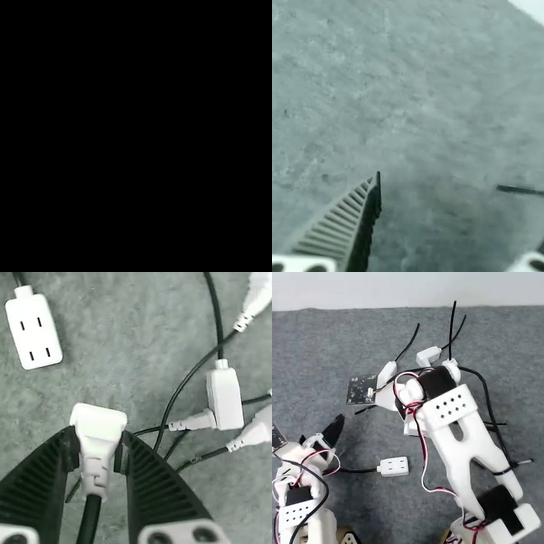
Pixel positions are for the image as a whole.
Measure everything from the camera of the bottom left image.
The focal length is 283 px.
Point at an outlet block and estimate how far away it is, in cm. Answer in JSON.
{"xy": [33, 330], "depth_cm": 20.0}
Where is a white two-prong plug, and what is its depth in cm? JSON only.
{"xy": [98, 425], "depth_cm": 12.7}
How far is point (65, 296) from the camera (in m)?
0.213
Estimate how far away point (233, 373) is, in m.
0.228
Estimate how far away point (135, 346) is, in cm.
23.3
